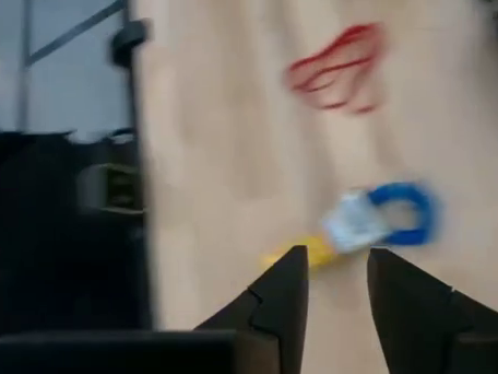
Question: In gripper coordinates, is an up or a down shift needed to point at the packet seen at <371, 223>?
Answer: down

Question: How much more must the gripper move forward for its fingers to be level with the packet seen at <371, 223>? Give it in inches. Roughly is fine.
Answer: 5 in

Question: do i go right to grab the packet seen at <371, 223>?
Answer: yes

